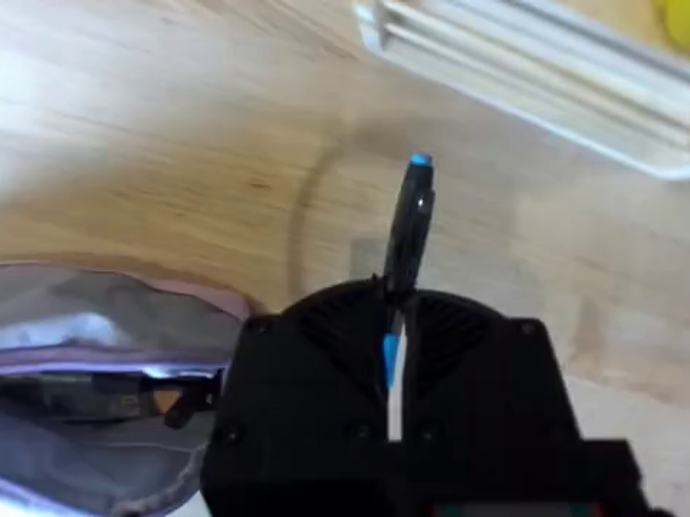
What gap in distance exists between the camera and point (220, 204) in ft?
1.026

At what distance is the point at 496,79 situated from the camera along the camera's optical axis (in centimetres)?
27.4

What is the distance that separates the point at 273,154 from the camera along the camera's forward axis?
1.002 feet

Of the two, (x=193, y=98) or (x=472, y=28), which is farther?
(x=193, y=98)

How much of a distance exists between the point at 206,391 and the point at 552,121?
0.795 feet

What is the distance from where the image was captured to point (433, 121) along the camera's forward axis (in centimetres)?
29.4

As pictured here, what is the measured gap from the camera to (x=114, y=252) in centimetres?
32.3

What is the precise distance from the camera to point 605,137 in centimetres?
27.3

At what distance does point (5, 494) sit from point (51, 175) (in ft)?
0.562

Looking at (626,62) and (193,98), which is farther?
(193,98)

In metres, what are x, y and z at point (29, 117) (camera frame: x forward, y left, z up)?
(0.318, 0.181, 0.082)

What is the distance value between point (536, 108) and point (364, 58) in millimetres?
99

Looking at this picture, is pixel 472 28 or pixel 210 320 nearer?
pixel 472 28

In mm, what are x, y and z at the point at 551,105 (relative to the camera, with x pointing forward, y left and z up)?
(272, -110, 82)

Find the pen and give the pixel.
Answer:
(407, 229)

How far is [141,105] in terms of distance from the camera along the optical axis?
1.017 feet

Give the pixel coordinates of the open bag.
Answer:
(53, 358)

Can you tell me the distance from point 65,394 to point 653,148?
1.137ft

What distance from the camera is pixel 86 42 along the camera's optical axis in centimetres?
30.8
